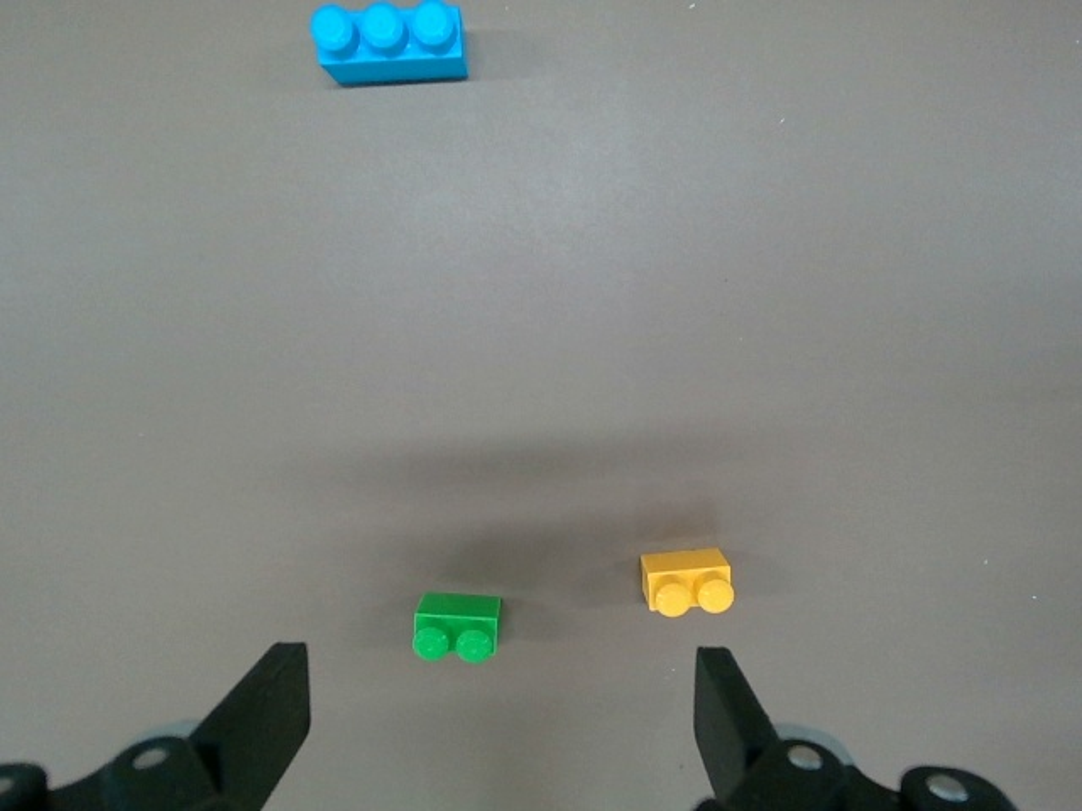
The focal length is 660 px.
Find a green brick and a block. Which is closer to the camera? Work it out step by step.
Green brick: pixel (460, 624), depth ≈ 48.8 cm
Block: pixel (384, 43), depth ≈ 41.0 cm
Depths: 41.0 < 48.8
Answer: block
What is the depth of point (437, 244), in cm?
47.9
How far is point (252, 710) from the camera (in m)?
0.12
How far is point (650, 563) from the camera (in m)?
0.51
